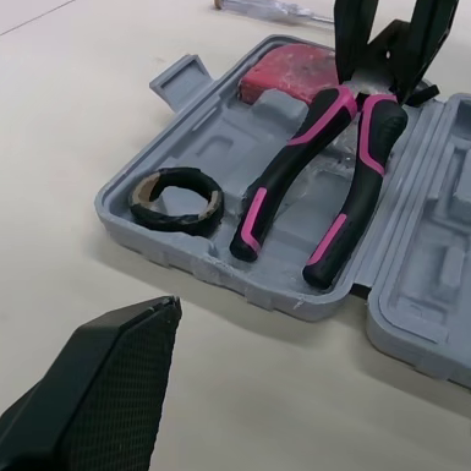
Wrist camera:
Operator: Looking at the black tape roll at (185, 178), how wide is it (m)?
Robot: 0.04 metres
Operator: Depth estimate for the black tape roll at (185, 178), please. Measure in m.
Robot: 0.23 metres
